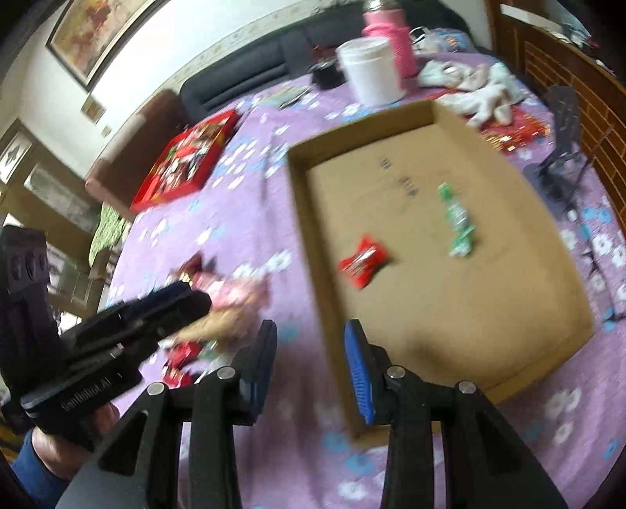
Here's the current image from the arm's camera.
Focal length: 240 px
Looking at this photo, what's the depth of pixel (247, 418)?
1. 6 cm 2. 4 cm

1

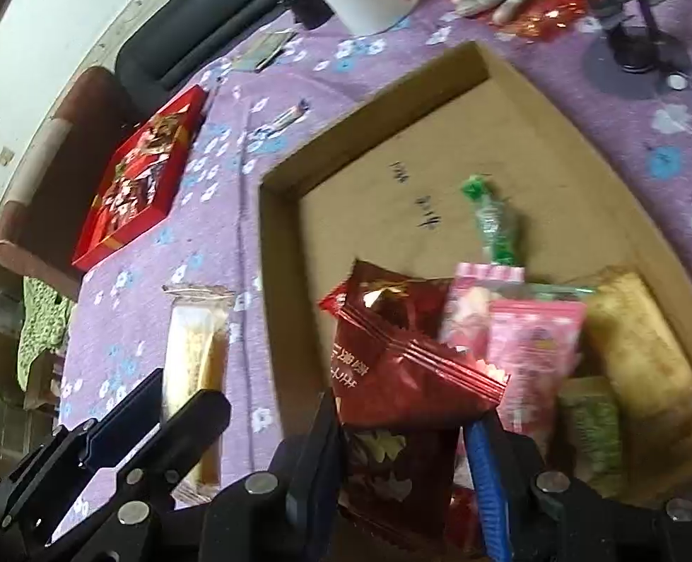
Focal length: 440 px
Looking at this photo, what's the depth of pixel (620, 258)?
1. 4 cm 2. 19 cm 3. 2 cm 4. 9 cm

2

